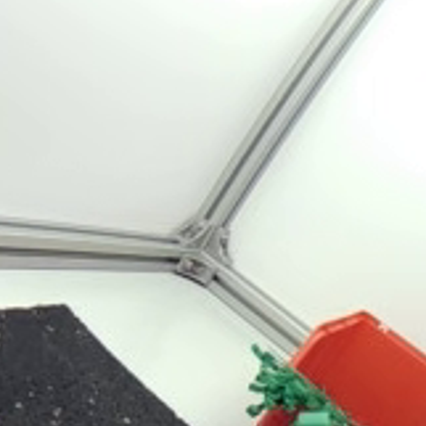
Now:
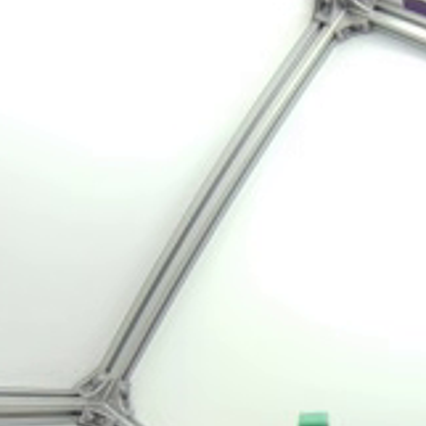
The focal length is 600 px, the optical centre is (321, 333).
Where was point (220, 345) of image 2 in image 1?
[329, 195]
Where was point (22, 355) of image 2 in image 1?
[125, 197]
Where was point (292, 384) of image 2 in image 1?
[404, 238]
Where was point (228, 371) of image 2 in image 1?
[336, 222]
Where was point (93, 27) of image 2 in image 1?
out of view
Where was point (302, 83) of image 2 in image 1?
out of view
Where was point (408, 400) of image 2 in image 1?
out of view
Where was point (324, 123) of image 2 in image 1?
out of view
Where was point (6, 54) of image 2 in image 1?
out of view
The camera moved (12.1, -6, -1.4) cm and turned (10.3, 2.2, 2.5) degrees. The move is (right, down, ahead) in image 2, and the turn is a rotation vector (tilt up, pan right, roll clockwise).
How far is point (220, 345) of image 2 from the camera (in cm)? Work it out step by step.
Match in image 1: (329, 195)
Lens distortion: small
Without the rotation = (329, 195) rotated by (-10.3, -2.2, -2.5) degrees = (302, 305)
Disparity in x = 302 - 220 = 82 px
Pixels from centre = 302 - 321 = -19 px
Depth = (focal length * move right - pixels from centre * move ahead) / disparity = (600 * 12.1 - (-19) * (-1.4)) / 82 = (7260 - 26.6) / 82 = 7233.4 / 82 = 88.2 cm
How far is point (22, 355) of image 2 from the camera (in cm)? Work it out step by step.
Match in image 1: (125, 197)
Lens distortion: too large to triangulate
Estimated depth ≈ 72.8 cm
